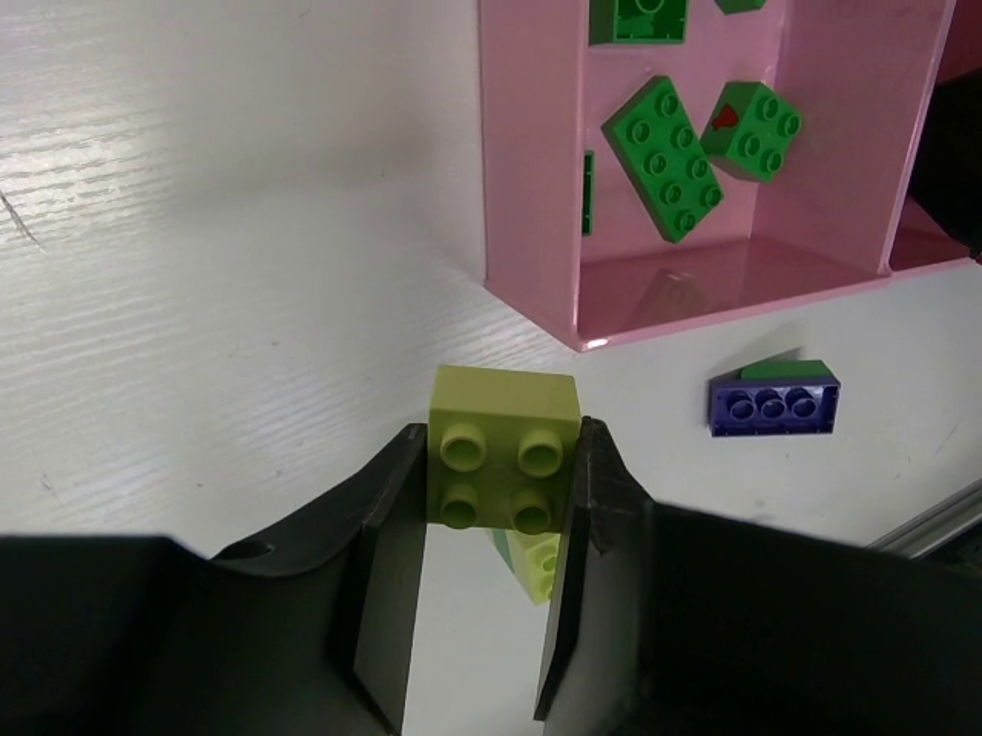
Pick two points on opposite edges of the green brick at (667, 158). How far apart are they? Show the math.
True span ≈ 3.2 cm
Edge pixels: (631, 179), (698, 141)
Span in pixels = sqrt((698 - 631)^2 + (179 - 141)^2) = 77 px
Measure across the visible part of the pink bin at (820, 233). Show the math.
True span ≈ 16.2 cm
Edge pixels: (485, 174), (909, 174)
Span in pixels = 909 - 485 = 424 px
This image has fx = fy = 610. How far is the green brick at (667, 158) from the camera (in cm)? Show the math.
Distance from the camera = focal length * true span / span in pixels = 610 * 3.2 / 77 = 25.4 cm
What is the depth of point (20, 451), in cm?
20.2
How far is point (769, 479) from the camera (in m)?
0.388
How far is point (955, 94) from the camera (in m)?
0.225
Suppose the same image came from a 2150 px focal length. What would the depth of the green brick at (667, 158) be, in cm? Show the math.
Distance from the camera = focal length * true span / span in pixels = 2150 * 3.2 / 77 = 89.4 cm
